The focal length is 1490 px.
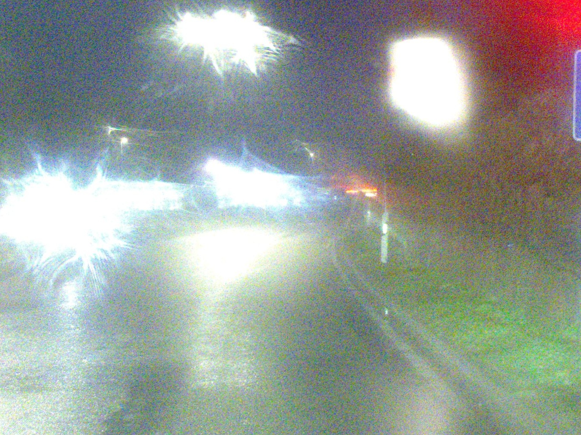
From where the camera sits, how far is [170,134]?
7039 centimetres

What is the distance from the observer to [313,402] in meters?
10.9

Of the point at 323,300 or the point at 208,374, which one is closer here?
the point at 208,374

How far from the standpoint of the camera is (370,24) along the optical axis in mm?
24459

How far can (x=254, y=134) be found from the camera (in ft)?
232

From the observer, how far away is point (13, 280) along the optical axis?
85.9ft

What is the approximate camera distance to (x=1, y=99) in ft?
111

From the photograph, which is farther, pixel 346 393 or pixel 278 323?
pixel 278 323

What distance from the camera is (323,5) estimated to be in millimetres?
24362

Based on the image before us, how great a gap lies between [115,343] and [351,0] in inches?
419

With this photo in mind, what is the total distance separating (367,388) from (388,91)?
13.0 m

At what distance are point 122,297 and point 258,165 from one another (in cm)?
4916

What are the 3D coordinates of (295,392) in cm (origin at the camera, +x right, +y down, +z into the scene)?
(4, 135, 1154)

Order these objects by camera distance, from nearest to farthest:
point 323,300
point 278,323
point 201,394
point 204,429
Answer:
1. point 204,429
2. point 201,394
3. point 278,323
4. point 323,300

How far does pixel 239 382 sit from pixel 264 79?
59.0 m

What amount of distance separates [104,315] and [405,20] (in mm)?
8634

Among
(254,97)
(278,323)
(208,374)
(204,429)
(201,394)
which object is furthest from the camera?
(254,97)

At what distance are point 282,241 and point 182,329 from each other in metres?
54.0

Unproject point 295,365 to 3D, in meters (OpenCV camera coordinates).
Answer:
(0.05, 1.31, 13.21)

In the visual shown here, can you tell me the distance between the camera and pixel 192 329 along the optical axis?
55.1 ft

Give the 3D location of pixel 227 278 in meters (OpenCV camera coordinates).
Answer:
(-3.00, 2.87, 70.51)

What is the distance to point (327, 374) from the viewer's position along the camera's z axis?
1247 centimetres

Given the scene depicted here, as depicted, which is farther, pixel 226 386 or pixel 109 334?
pixel 109 334
